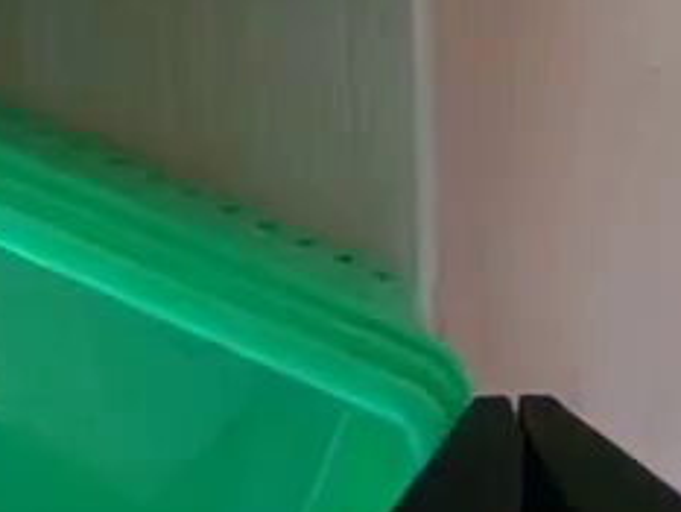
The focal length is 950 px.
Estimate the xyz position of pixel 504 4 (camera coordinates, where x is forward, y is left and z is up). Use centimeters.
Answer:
(29.2, -5.2, 7.9)

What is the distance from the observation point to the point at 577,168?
0.979 ft

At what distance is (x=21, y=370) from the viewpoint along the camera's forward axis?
26.0 cm

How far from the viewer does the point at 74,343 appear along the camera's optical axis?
25.6 cm

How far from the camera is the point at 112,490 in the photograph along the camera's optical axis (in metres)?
0.264

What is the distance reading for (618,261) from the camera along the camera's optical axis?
30.2 centimetres

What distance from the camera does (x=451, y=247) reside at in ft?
1.035

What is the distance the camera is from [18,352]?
259mm

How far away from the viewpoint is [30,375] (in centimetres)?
26.0

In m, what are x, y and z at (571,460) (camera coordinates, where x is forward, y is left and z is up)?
(0.083, -0.021, -0.019)

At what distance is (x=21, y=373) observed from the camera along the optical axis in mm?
261

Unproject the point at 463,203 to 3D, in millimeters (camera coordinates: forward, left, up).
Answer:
(311, -41, 17)
